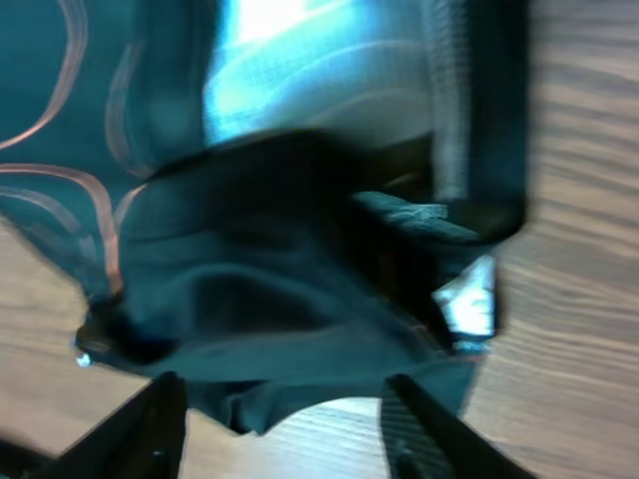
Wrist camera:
**Question:** Check the photo: how much farther is the spot at (x=21, y=240) than the spot at (x=566, y=337)? [meters] Round it.
**Answer:** 0.03m.

**Question:** Compare the depth of the spot at (x=586, y=60) and the spot at (x=637, y=286); which is closer to the camera?
**Answer:** The spot at (x=586, y=60).

**Question:** How far from the camera would you say the spot at (x=637, y=409) is? [meters] Round it.
**Answer:** 0.18m.

**Question:** What's the distance to the spot at (x=618, y=260) from the camera position? [meters] Round it.
**Answer:** 0.14m.

**Question:** What's the length of the vector from the spot at (x=21, y=240) to the spot at (x=623, y=445)? [meters] Round it.
**Answer:** 0.29m.

**Question:** Quick check: how far is the spot at (x=637, y=409) from the spot at (x=637, y=286)? [meters] Round it.
**Answer:** 0.06m.

